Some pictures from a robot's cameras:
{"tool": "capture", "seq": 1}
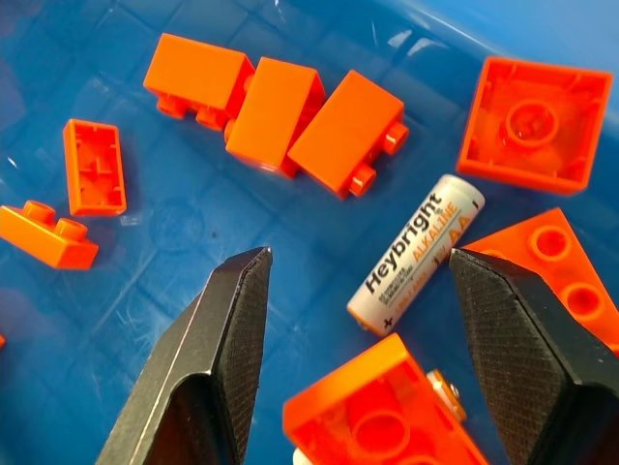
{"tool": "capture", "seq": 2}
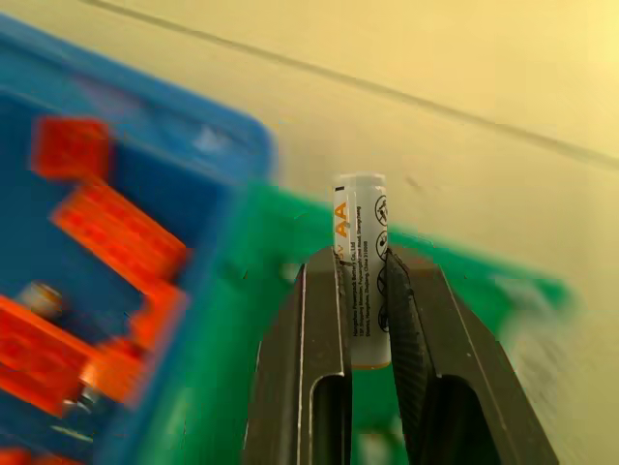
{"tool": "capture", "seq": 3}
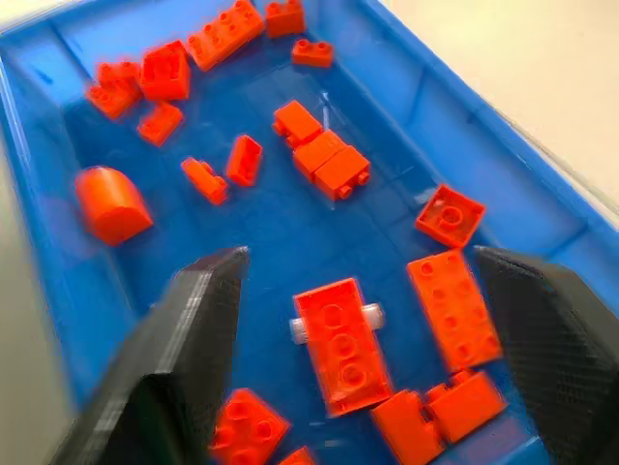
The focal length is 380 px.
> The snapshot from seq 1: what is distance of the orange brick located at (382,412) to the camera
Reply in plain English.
9.4 centimeters or so.
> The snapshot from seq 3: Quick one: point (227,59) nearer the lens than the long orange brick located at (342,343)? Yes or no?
no
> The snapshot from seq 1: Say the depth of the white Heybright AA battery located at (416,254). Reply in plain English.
11.7 centimeters from the camera.
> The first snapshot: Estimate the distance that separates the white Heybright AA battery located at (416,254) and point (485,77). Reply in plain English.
I get 5.5 centimeters.
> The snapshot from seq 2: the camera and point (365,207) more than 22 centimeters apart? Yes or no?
no
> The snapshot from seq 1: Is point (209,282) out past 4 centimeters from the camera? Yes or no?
yes
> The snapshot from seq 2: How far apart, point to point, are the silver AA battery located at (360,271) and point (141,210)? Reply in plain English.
Roughly 12.8 centimeters.
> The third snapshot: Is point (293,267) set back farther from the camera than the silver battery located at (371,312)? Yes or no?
yes
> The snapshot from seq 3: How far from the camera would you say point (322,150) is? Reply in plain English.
About 22.4 centimeters from the camera.
